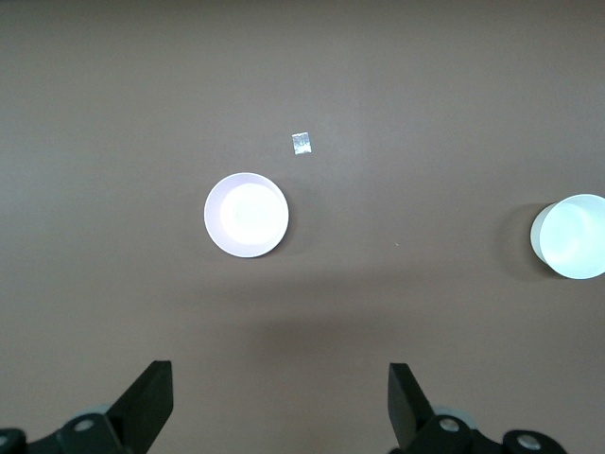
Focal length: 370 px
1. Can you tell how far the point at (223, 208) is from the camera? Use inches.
Roughly 21.9in.
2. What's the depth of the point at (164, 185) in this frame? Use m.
That's 0.558m.
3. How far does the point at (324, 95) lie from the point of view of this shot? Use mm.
It's roughly 537mm from the lens.
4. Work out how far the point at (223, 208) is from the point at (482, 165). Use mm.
Roughly 393mm in a straight line.
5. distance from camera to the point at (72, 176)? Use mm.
560mm, roughly.
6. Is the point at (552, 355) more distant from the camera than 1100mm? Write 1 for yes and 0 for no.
0
